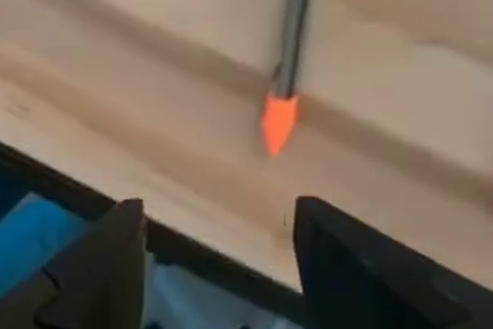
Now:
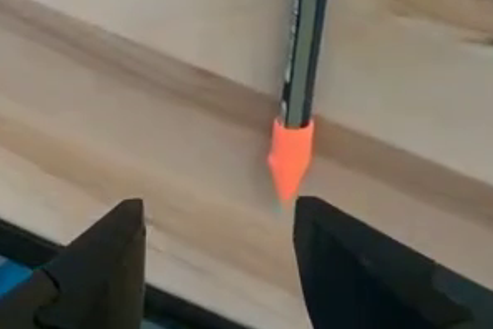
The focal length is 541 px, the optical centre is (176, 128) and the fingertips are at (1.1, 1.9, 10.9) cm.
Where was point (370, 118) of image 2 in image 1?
[339, 95]
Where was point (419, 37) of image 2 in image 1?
[377, 37]
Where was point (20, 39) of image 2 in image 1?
[79, 23]
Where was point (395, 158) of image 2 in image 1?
[357, 126]
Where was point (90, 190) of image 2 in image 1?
[119, 143]
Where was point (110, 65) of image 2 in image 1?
[144, 47]
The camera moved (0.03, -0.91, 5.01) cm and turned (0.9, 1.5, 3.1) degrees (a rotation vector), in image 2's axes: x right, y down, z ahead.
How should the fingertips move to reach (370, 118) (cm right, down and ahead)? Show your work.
Match in image 1: (339, 95)
Lens distortion: small
Without the rotation = (339, 95) rotated by (-0.9, -1.5, -3.1) degrees = (322, 95)
Parallax in x = 322 - 370 = -48 px
Pixels from centre = 322 - 176 = 146 px
Depth = (focal length · move right - pixels from centre · move ahead) / parallax = (541 · 0.03 - 146 · 5.01) / (-48) = (16.23 - 731.46) / (-48) = -715.23 / (-48) = 14.9 cm
Right of the camera = (x - centre x) · depth / focal length = (370 - 176) · 14.9 / 541 = 5.3 cm
Down from the camera = (y - centre y) · depth / focal length = (118 - 128) · 14.9 / 541 = -0.3 cm
From the fingertips = (right, down, depth) - fingertips = (5.3, -0.3, 14.9) - (1.1, 1.9, 10.9) = (4.2, -2.2, 4.0) cm
Is that point where the fingertips would close? no
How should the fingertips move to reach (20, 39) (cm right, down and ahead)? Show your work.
Match in image 1: (79, 23)
Lens distortion: small
Without the rotation = (79, 23) rotated by (-0.9, -1.5, -3.1) degrees = (59, 37)
Parallax in x = 59 - 20 = 39 px
Pixels from centre = 59 - 176 = -117 px
Depth = (focal length · move right - pixels from centre · move ahead) / parallax = (541 · 0.03 - (-117) · 5.01) / 39 = (16.23 - (-586.17)) / 39 = 602.4 / 39 = 15.4 cm
Right of the camera = (x - centre x) · depth / focal length = (20 - 176) · 15.4 / 541 = -4.4 cm
Down from the camera = (y - centre y) · depth / focal length = (39 - 128) · 15.4 / 541 = -2.5 cm
From the fingertips = (right, down, depth) - fingertips = (-4.4, -2.5, 15.4) - (1.1, 1.9, 10.9) = (-5.5, -4.4, 4.5) cm
Is that point where the fingertips would close? no
